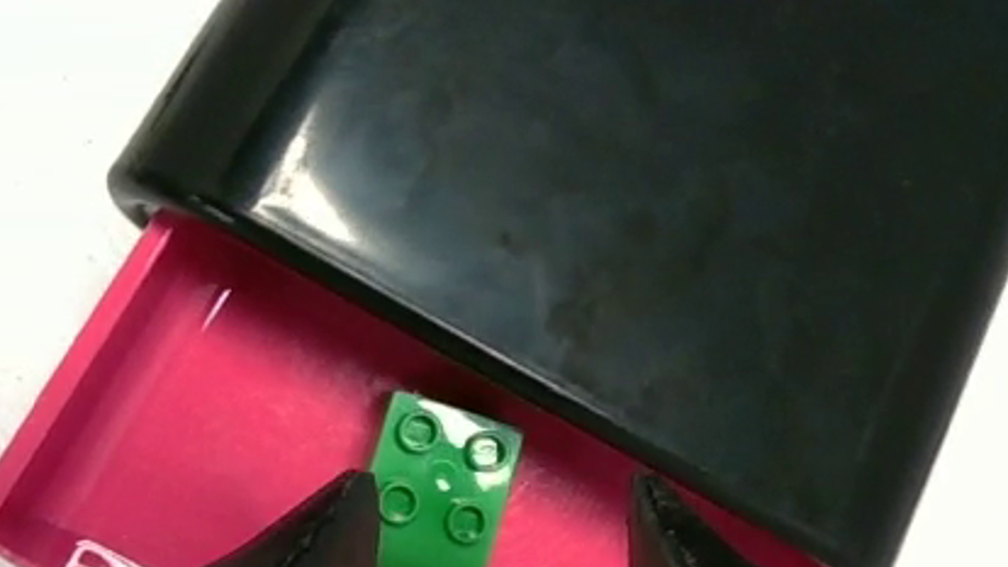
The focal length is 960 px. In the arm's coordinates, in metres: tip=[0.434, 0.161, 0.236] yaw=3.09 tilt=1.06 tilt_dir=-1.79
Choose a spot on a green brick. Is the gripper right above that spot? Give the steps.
Green brick: at (446, 461)
Going straight down, the gripper lands at: (426, 505)
Offset right in the picture ≈ 0.005 m
Offset up in the picture ≈ 0.009 m
Picture right, in the arm's axes = (cos(yaw), sin(yaw)) = (cos(3.09), sin(3.09)) = (-0.999, 0.052)
Picture up, in the arm's axes = (-sin(yaw), cos(yaw)) = (-0.052, -0.999)
Move = offset right × picture right + offset up × picture up = 0.005 × (-0.999, 0.052) + 0.009 × (-0.052, -0.999) = (-0.005, -0.009) m
New position = tip + move = (0.434, 0.161) + (-0.005, -0.009) = (0.429, 0.152) m
Length of the move = √((-0.005)² + (-0.009)²) = 0.010 m
Lined up (within 0.02 m)? 0.010 < 0.02, so yes
